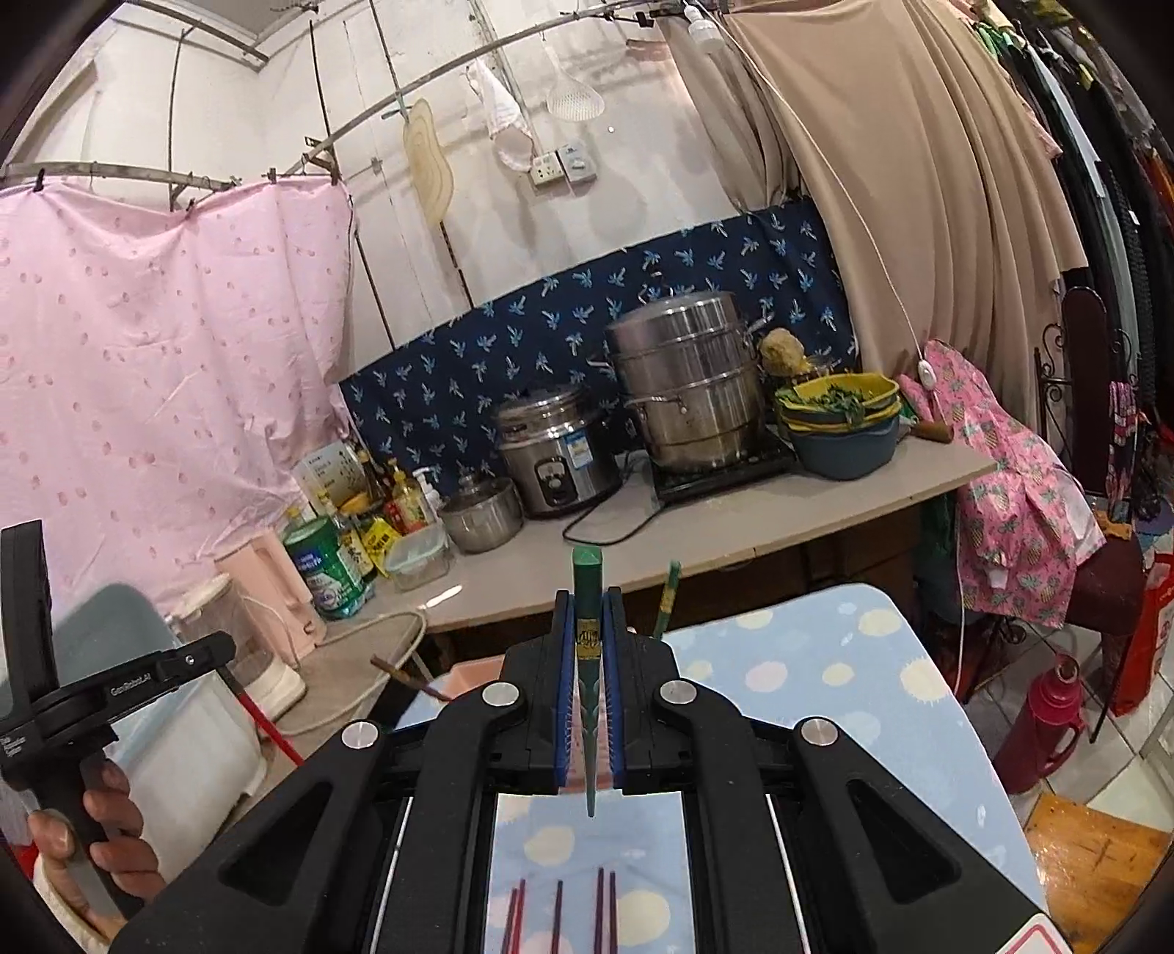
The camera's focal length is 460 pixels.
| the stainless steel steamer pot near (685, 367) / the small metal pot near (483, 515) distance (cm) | 50.9 |
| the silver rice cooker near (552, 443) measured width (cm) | 22.4 |
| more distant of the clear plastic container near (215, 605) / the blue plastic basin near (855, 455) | blue plastic basin |
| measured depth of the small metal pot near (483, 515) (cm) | 94.8 |
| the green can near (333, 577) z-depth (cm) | 83.9 |
